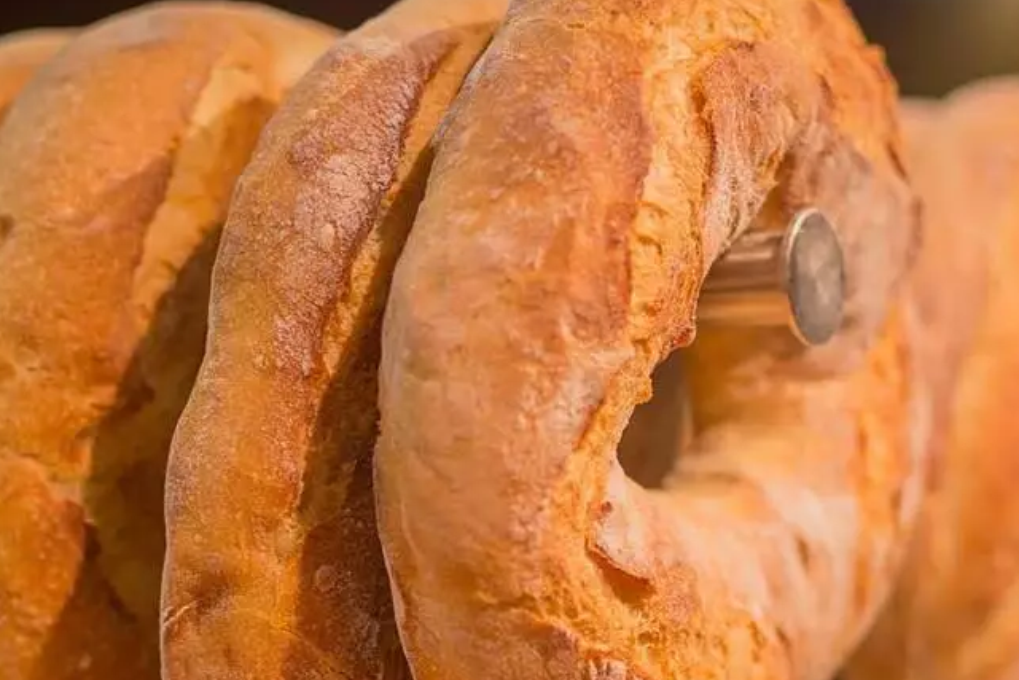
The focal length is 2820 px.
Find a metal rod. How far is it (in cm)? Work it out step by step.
Position in the image: (780, 281)
Edges: (698, 301), (844, 265)
Size in the image = √((844 − 698)² + (301 − 265)²) = 150 px
True size ≈ 4.3 cm
Depth = focal length × true size / size in the image = 2820 × 4.3 / 150 = 80.8 cm
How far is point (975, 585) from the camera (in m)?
0.94
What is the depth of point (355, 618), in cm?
73.7
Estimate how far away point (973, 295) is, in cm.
95.7
